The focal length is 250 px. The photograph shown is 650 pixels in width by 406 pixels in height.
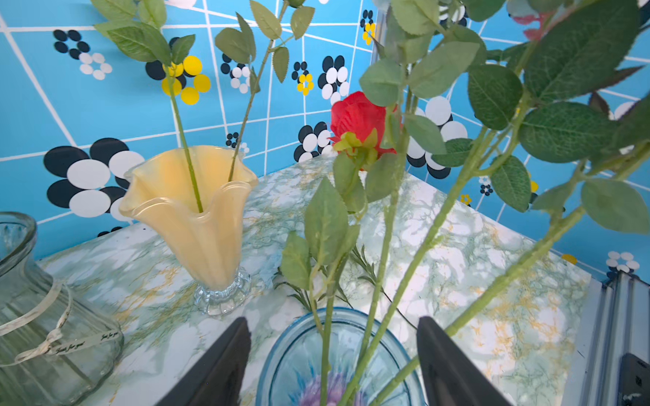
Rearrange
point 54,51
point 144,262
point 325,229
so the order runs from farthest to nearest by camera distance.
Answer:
1. point 144,262
2. point 54,51
3. point 325,229

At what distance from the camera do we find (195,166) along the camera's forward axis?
0.356 metres

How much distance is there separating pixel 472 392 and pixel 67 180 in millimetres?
625

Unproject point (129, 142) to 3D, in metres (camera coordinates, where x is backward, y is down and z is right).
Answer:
(-0.474, -0.111, -0.374)

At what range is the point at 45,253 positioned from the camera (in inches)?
18.56

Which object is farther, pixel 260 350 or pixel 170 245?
pixel 260 350

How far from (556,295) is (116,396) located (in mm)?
726

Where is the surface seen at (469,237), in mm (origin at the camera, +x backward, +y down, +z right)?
(-586, 75, 342)

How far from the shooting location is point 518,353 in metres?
0.397

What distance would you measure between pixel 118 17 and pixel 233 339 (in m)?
0.451

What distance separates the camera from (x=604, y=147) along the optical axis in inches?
4.25

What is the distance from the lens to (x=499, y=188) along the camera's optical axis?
0.146m

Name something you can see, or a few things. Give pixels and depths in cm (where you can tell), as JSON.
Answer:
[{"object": "ribbed blue-and-purple glass vase", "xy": [288, 384]}, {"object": "red rose", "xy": [358, 123], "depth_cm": 22.3}]

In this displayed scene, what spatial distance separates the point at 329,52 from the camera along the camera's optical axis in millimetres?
671

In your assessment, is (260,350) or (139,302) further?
(139,302)

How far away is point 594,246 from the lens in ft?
1.817

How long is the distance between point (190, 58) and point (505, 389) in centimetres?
73.3

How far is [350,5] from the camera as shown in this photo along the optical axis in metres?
0.638
